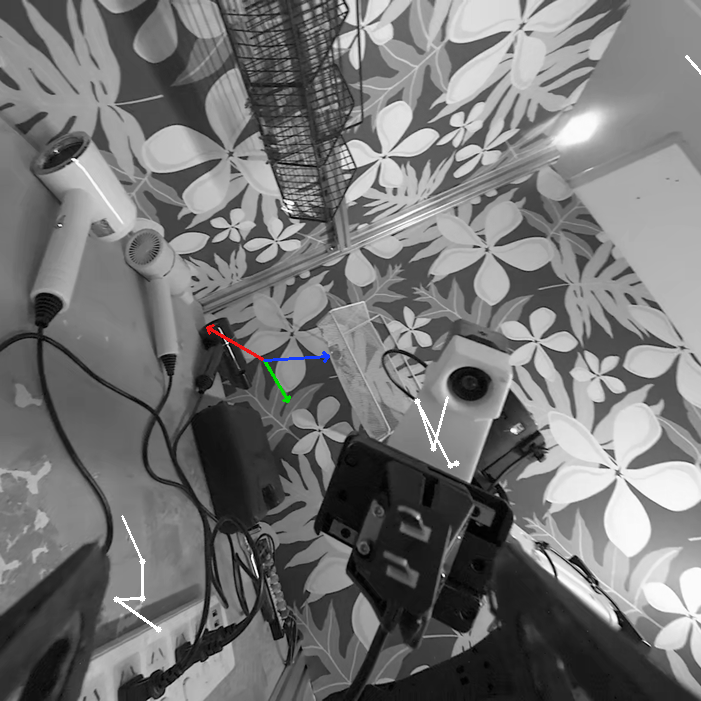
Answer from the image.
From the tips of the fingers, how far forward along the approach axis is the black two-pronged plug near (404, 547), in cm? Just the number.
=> 1.8
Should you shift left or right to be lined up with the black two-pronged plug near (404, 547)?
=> right
